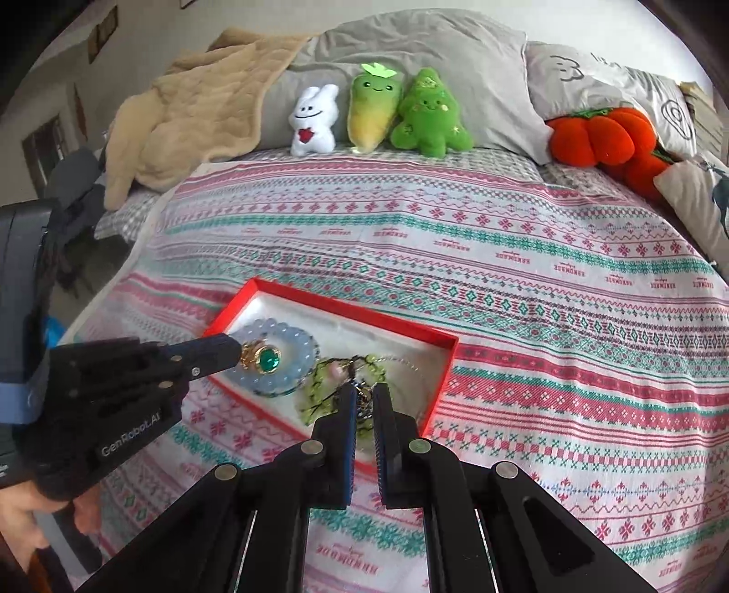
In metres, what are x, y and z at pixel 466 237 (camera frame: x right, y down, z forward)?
(0.116, -0.096, 0.299)

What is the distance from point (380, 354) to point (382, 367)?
0.44 inches

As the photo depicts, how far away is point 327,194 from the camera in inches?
14.75

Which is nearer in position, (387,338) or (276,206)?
(387,338)

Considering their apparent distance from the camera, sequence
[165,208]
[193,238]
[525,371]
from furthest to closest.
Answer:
[165,208]
[193,238]
[525,371]

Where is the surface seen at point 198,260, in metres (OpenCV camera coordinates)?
(-0.227, -0.082, 0.327)

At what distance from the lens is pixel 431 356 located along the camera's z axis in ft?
0.570

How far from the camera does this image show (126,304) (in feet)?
0.962

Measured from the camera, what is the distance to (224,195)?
0.442 metres

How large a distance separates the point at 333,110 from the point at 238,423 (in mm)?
624

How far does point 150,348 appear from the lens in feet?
0.414

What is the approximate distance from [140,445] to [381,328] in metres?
0.158

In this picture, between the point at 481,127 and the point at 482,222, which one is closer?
the point at 482,222

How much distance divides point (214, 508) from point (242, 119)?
85.0 cm

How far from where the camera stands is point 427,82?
403 millimetres

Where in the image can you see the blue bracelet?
(273, 326)

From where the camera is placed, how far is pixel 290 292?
0.707 feet

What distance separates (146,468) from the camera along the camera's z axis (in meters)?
0.167

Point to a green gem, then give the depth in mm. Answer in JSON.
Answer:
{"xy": [269, 358], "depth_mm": 185}
